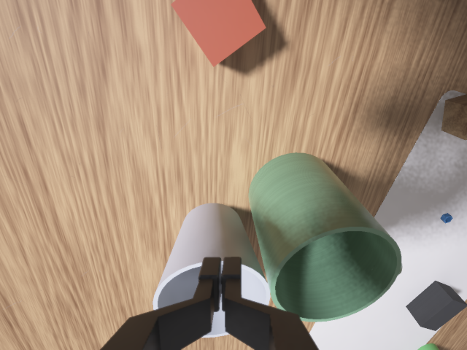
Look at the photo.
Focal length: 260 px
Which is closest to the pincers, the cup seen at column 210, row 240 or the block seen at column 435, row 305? cup
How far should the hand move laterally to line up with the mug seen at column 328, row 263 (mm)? 82 to the right
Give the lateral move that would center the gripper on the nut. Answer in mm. 242 to the right
